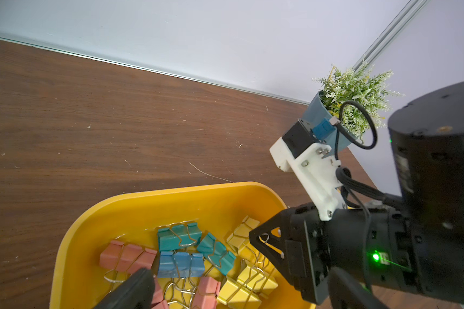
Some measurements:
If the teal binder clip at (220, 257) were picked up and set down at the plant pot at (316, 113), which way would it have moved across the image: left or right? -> right
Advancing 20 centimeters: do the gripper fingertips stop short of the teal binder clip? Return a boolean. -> false
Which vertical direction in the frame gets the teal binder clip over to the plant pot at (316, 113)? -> up
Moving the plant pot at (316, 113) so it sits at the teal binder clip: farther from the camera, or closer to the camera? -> closer
